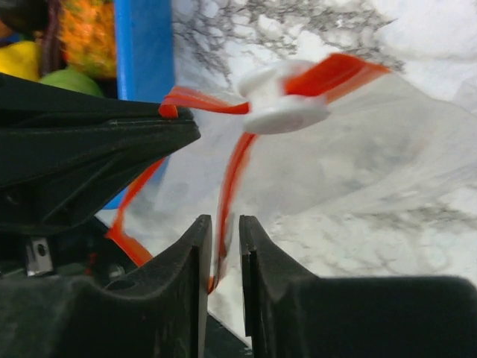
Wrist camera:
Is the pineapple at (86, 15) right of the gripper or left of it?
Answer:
Relative to the gripper, the pineapple at (86, 15) is on the left.
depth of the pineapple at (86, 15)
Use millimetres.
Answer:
The distance between the lens and the pineapple at (86, 15) is 352 millimetres.
